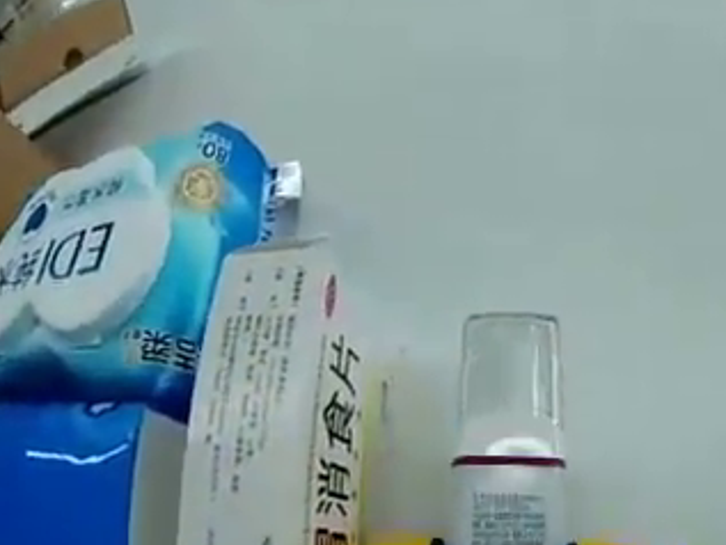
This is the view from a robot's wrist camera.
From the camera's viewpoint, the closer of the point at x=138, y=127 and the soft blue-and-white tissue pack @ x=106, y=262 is the soft blue-and-white tissue pack @ x=106, y=262.
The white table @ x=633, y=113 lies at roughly 18.4 centimetres from the camera.
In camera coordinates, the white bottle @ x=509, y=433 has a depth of 10.1 centimetres.
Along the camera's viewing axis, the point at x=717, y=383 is 11.9 centimetres out.
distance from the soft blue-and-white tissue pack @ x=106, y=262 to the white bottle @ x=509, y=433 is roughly 11.7 centimetres
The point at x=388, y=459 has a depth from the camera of 14.3 centimetres.
